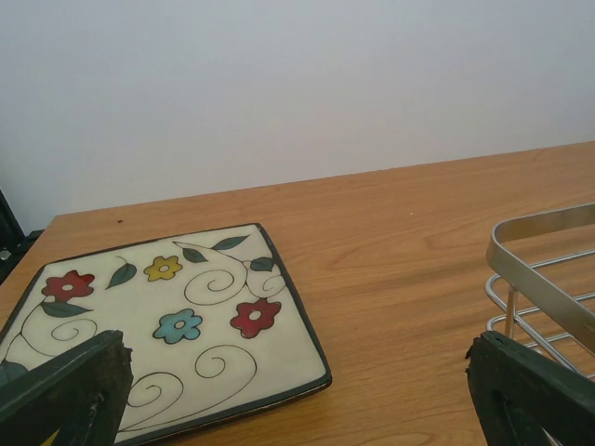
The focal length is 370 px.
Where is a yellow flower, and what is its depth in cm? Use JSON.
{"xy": [164, 268], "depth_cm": 33.6}
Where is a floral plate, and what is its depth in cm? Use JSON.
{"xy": [205, 306], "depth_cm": 29.0}
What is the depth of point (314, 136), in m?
0.496
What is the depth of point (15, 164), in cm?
43.5
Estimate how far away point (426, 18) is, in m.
0.450
